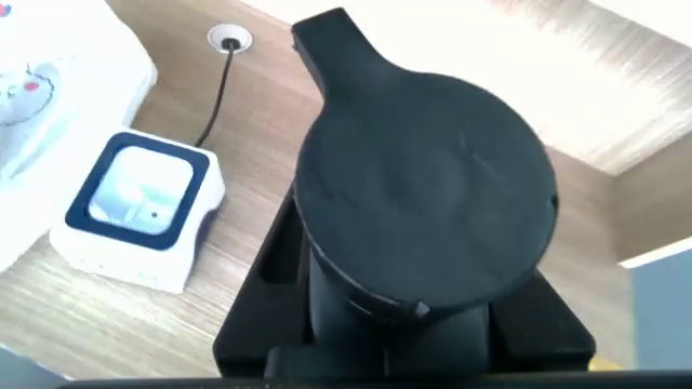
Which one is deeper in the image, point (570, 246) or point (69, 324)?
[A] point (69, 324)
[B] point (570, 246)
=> B
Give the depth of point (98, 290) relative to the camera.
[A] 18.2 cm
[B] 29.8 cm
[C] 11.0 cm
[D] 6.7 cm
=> B
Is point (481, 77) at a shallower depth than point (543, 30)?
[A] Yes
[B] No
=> B
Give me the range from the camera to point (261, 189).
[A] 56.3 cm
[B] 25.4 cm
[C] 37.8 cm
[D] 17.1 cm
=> C
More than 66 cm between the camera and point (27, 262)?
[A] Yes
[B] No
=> B
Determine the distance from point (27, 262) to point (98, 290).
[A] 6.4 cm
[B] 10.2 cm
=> A
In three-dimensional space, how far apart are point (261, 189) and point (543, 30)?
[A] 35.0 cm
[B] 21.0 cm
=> A
